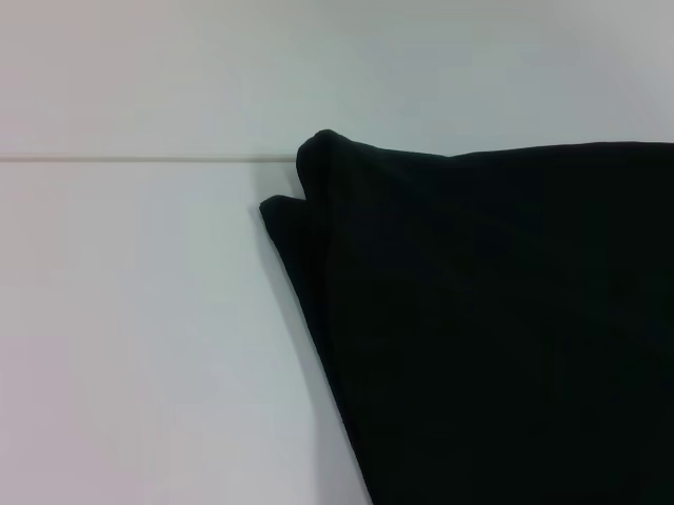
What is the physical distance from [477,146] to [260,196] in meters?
0.14

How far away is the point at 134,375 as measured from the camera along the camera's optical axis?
0.23 meters

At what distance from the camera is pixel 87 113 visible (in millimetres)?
316

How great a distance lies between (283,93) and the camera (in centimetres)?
37.1

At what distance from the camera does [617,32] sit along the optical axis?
566mm

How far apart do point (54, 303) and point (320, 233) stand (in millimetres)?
111

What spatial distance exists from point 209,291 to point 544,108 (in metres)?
0.28

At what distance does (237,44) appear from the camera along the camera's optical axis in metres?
0.39

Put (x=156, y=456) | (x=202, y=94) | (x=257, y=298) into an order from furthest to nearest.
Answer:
(x=202, y=94), (x=257, y=298), (x=156, y=456)

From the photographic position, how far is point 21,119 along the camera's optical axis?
30.0 cm

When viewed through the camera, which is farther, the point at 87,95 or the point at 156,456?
the point at 87,95

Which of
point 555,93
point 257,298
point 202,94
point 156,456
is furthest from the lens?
point 555,93

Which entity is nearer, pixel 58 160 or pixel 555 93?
pixel 58 160

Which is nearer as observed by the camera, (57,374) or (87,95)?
(57,374)

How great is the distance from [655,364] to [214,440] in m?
0.19

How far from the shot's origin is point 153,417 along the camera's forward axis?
0.22 meters

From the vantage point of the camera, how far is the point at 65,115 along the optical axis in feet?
1.02

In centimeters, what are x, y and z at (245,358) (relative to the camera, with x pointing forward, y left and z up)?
(24.2, 3.2, -3.9)

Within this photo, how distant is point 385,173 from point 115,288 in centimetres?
13.6

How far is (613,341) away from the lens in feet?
0.92

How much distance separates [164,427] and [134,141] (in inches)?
6.01

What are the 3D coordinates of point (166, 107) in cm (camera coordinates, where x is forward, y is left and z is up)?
(33.5, 8.5, 7.7)

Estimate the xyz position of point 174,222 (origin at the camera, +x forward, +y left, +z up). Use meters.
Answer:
(0.282, 0.068, 0.015)
